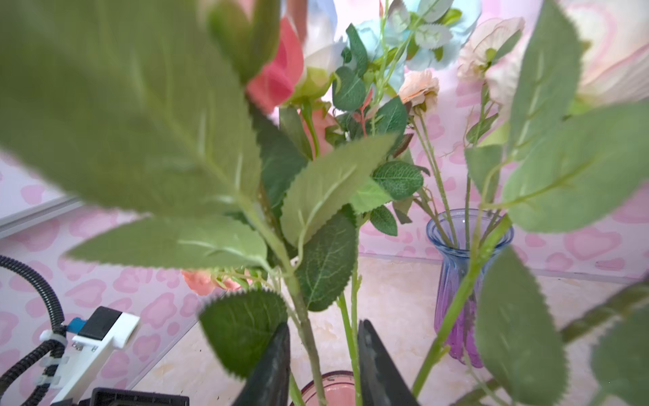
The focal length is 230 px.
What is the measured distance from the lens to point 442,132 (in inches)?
18.59

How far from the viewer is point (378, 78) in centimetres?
22.2

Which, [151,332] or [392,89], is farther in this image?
[151,332]

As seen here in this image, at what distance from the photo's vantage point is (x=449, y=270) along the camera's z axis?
0.347 meters

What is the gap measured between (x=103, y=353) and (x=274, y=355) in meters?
0.291

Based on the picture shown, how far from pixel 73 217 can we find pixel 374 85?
0.676 m

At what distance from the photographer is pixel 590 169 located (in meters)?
0.073

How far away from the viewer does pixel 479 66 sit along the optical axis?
0.331m

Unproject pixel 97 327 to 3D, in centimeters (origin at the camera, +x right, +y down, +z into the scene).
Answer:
(-24.4, 12.5, 24.5)

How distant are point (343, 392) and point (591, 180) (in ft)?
0.689

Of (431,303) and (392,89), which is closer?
(392,89)

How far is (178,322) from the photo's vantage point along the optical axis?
677 mm

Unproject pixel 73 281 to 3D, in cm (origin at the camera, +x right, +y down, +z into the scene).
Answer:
(-55.1, 16.0, 50.1)

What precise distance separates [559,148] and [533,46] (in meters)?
0.041

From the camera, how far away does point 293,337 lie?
18.74 inches

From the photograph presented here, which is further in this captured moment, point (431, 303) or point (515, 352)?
point (431, 303)

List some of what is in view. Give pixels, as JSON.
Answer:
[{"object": "stem", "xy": [308, 337]}]

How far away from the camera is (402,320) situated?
1.522ft
